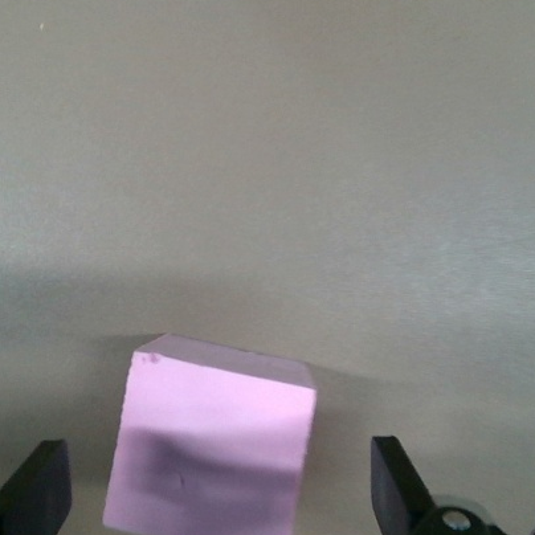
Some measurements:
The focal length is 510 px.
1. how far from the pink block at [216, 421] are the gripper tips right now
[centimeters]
1.0 cm.
